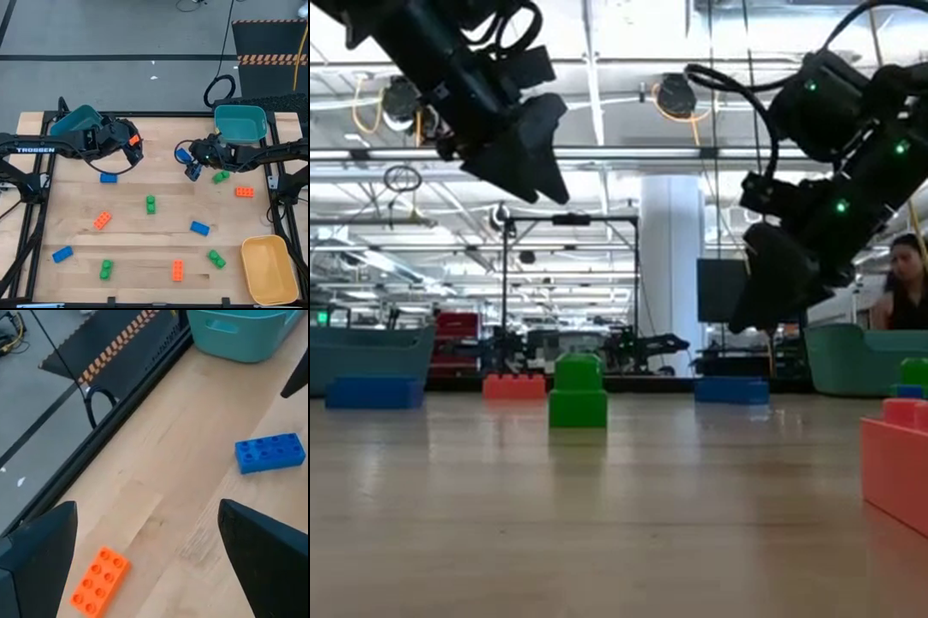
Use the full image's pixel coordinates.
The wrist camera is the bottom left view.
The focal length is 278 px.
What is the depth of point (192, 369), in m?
0.42
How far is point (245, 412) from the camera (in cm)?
35.2
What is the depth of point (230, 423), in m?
0.35
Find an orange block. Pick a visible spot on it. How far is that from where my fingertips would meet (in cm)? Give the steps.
Where the fingertips would meet: at (150, 515), depth ~ 11.0 cm
Orange block: at (99, 581), depth ~ 26.8 cm
Forward = object depth - fingertip depth = 26.8 - 11.0 = 15.8 cm
Right of the fingertips ~ -3.4 cm
Down from the fingertips ~ 9.2 cm
Total distance = sqrt(forward**2 + right**2 + down**2) = sqrt(15.8**2 + (-3.4)**2 + 9.2**2) = 18.6 cm
